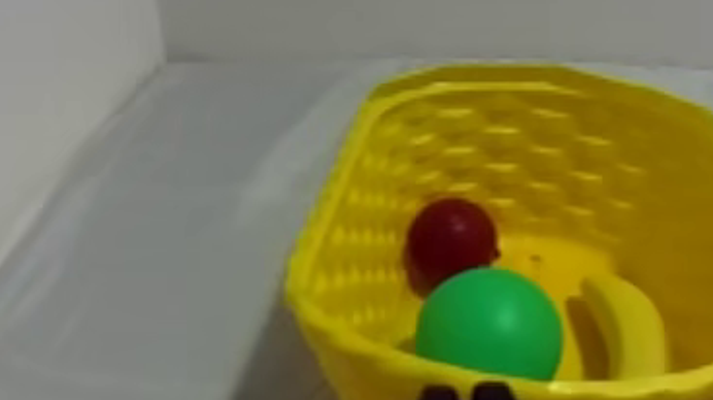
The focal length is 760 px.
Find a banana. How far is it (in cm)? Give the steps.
Position in the image: (626, 315)
Edge pixels: (602, 333), (657, 314)
Apparent span = sqrt((657 - 602)^2 + (333 - 314)^2) = 58 px
Actual span ≈ 3.0 cm
Distance from the camera = focal length * actual span / apparent span = 760 * 3.0 / 58 = 39.3 cm
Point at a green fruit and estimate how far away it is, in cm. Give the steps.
Position in the image: (490, 319)
Edge pixels: (421, 311), (559, 330)
Apparent span = sqrt((559 - 421)^2 + (330 - 311)^2) = 139 px
Actual span ≈ 6.2 cm
Distance from the camera = focal length * actual span / apparent span = 760 * 6.2 / 139 = 33.9 cm
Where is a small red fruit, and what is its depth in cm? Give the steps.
Position in the image: (453, 232)
Edge pixels: (409, 256), (491, 219)
Apparent span = sqrt((491 - 409)^2 + (256 - 219)^2) = 90 px
Actual span ≈ 4.7 cm
Distance from the camera = focal length * actual span / apparent span = 760 * 4.7 / 90 = 39.7 cm
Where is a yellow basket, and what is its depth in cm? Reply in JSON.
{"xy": [593, 162], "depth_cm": 42.3}
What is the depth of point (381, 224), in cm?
38.6
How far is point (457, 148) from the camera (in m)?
0.425
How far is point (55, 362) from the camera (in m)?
0.389
